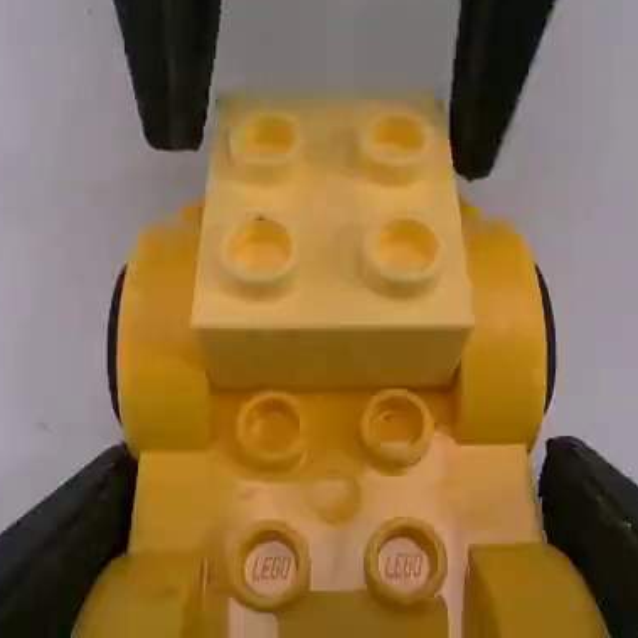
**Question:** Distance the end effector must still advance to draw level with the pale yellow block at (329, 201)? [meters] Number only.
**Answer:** 0.008

